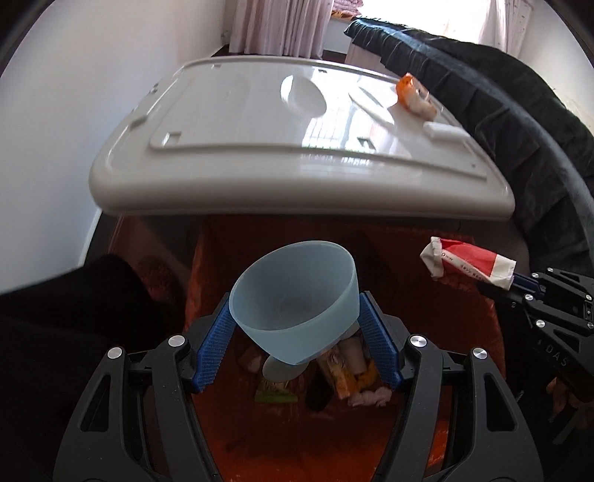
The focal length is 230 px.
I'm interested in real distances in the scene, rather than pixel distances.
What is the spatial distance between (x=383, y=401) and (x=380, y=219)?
0.380 m

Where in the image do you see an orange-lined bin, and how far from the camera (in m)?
[464, 316], 0.251 m

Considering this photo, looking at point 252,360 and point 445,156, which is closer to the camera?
point 445,156

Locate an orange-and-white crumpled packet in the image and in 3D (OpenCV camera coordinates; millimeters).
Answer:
(414,93), at (206, -264, 308)

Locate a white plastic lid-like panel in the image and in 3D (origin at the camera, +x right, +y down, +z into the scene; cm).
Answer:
(241, 148), at (-5.8, -9.2, 20.8)

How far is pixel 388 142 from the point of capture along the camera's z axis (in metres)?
0.260

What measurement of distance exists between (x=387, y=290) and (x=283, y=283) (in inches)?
12.21

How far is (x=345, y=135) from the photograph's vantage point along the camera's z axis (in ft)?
0.816

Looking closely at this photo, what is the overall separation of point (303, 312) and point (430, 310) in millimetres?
307

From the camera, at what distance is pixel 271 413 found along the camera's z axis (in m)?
0.336

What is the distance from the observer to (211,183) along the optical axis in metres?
0.175

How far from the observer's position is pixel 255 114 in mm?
248

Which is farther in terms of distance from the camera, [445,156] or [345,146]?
[445,156]

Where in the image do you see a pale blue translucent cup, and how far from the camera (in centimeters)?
(294,300), 12.1 centimeters

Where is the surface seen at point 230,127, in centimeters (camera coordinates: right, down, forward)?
(-7.7, -12.7, 22.5)

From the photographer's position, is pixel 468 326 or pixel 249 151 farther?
pixel 468 326

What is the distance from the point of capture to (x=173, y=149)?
195mm

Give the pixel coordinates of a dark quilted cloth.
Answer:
(519, 129)

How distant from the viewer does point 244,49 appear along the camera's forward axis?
1.366m

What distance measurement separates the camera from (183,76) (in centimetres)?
31.0

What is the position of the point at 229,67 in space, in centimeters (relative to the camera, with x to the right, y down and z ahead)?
(-13.9, -34.9, 34.4)

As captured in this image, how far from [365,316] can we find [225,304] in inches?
2.53
